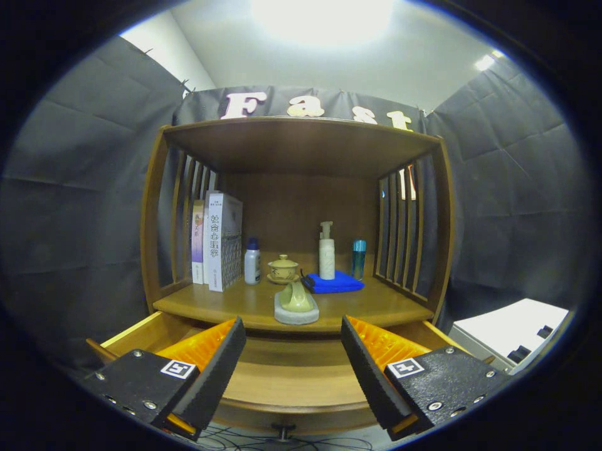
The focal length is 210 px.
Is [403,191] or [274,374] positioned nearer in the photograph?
[274,374]

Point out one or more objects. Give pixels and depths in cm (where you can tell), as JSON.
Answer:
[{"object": "blue cloth", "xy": [338, 284], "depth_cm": 47.7}, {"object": "teal bottle", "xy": [359, 257], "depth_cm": 54.5}, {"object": "small knob", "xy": [281, 430]}, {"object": "pulled-out drawer", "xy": [286, 391]}, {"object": "white box", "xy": [513, 332]}, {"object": "small lidded cup", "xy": [283, 269], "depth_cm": 50.6}]

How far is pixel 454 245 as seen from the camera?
0.909 m

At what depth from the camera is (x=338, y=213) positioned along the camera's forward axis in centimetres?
64.8

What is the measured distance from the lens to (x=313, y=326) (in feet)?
0.945

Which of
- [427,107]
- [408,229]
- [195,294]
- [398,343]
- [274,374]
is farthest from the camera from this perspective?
[427,107]

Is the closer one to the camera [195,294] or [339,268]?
[195,294]

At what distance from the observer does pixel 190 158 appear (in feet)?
1.454

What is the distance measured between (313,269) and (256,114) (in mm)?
1168

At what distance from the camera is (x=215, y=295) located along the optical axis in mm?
393

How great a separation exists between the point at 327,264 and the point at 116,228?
896mm

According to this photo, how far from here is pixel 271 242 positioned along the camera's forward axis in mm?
636

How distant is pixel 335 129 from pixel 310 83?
1523mm

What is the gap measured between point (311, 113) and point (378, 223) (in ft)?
3.291

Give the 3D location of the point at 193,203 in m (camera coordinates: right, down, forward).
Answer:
(-0.266, -0.066, 0.460)

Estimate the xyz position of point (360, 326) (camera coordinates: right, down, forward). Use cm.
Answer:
(4.3, 8.1, 12.5)

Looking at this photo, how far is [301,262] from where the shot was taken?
63.5 centimetres

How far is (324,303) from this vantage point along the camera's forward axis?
390 mm
